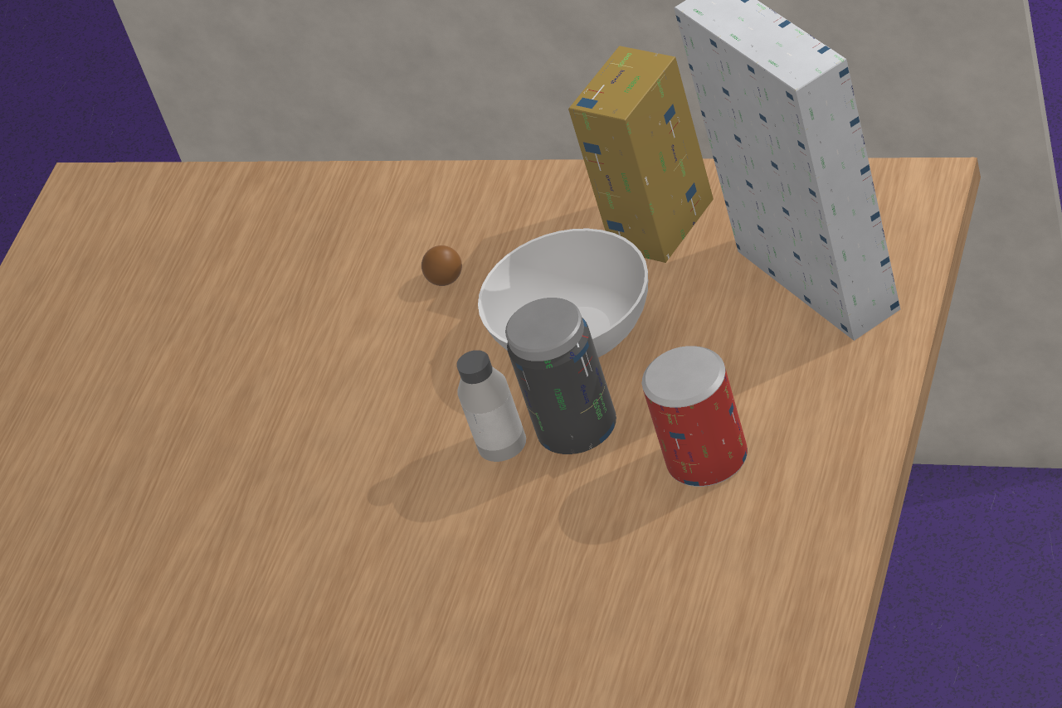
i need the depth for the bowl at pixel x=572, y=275 280 centimeters
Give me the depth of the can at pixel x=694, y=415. 252 centimeters
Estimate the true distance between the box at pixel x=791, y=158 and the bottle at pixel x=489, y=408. 35 centimeters
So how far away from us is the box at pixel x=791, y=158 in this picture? 256 centimeters
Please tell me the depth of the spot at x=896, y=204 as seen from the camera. 279 centimeters
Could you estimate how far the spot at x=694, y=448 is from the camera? 255 centimeters
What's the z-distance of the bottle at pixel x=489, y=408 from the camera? 263 centimeters
